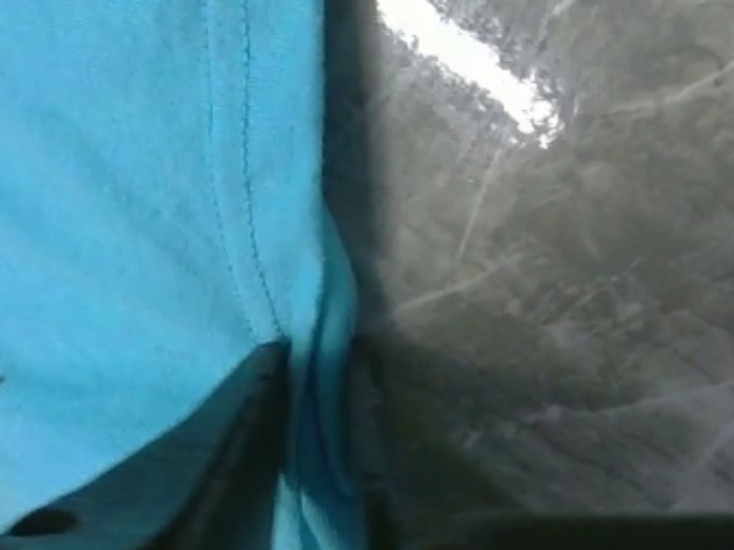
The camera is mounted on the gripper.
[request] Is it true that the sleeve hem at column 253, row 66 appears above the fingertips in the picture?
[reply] Yes
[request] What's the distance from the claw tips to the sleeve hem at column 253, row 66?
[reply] Roughly 5.2 centimeters
